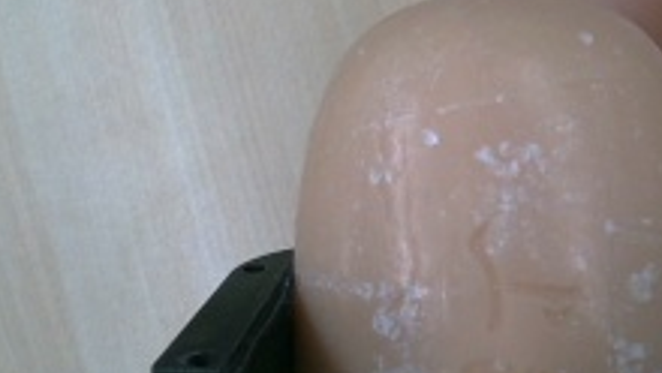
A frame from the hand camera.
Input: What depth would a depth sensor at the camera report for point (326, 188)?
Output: It's 3.1 in away.
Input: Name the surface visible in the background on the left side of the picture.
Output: a pale, wood-grain surface
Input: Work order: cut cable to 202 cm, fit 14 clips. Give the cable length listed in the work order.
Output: The work order lists a cable length of 202 cm.
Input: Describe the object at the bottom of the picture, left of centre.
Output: It is a black, angular part with small round holes or recesses in it.
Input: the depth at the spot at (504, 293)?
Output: I'd estimate 2.7 in.
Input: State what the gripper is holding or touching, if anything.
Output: It isn't clear that the gripper is holding anything; a smooth tan object with white specks fills the right side of the view, but it could be part of the gripper itself.
